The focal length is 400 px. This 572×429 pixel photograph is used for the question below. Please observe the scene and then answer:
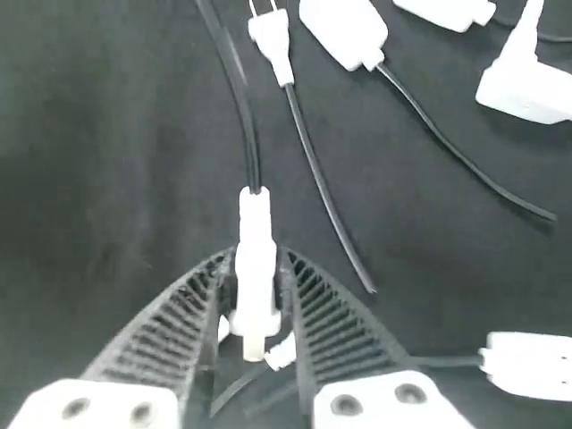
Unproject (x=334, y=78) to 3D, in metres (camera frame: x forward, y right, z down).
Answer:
(0.247, 0.025, -0.084)

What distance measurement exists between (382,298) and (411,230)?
0.140 ft

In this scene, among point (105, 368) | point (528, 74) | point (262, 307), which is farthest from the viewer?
point (528, 74)

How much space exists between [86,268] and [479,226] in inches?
8.77

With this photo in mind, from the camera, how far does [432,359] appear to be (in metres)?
0.216

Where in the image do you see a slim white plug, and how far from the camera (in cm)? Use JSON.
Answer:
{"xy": [255, 219], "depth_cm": 12.5}

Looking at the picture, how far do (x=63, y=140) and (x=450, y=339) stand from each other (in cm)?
24.5

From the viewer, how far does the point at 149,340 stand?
3.57 inches

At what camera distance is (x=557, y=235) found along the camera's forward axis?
0.230m

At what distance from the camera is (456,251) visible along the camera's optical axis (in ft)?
0.749

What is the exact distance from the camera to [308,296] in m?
0.109

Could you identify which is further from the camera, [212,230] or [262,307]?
[212,230]

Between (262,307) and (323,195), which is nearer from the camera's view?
(262,307)

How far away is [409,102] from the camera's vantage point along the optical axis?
24.1 centimetres

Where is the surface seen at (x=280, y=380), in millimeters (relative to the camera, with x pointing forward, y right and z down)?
(213, -7, 87)

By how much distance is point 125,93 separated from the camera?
9.58 inches

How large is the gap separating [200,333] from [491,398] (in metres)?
0.186

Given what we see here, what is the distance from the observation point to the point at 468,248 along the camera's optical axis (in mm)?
229
